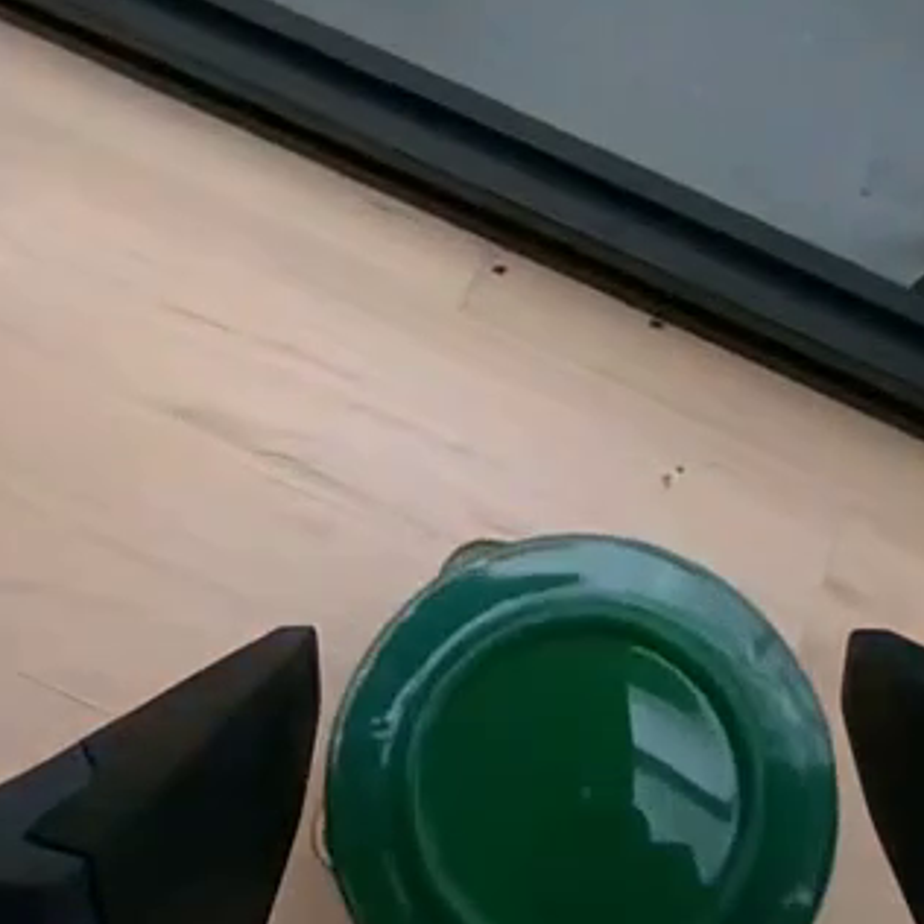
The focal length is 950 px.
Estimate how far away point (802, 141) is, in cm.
117.1
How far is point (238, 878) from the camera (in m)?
0.08
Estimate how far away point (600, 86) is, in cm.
116.9
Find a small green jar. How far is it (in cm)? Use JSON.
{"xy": [580, 773], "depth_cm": 8.2}
